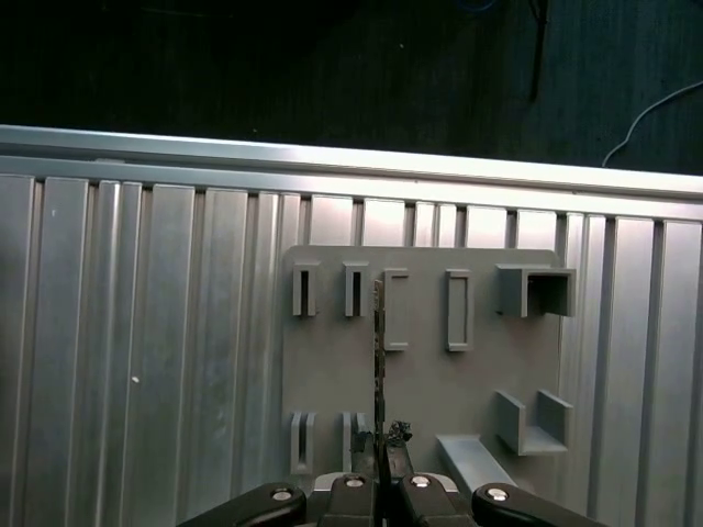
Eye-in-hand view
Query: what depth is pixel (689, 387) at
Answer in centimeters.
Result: 34.0
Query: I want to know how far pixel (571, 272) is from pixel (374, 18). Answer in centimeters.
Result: 108.4
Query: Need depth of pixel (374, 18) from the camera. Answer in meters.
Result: 1.141
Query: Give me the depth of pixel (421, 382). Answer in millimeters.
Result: 324
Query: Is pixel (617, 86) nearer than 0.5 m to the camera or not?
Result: no
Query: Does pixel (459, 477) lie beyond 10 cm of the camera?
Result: yes
